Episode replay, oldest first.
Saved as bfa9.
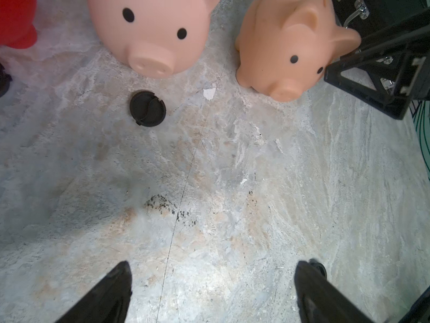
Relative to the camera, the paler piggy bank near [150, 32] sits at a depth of 0.133 m.
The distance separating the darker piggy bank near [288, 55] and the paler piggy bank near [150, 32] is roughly 0.136 m.
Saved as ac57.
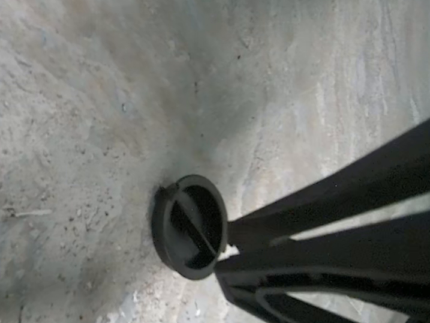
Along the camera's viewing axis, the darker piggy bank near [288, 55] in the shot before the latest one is 0.190 m out.
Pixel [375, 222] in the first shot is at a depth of 0.335 m.
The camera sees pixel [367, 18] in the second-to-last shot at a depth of 0.353 m.
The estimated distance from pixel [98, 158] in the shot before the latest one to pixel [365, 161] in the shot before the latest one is 0.440 m.
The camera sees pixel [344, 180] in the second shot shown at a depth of 0.124 m.
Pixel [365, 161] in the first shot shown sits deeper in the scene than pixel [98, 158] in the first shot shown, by 0.180 m.
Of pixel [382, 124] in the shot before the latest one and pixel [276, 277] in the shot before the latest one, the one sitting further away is pixel [382, 124] in the shot before the latest one.
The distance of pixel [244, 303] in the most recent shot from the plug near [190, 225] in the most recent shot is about 0.031 m.
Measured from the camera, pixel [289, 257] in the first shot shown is 0.244 m away.
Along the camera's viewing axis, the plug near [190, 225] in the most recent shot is 0.154 m out.
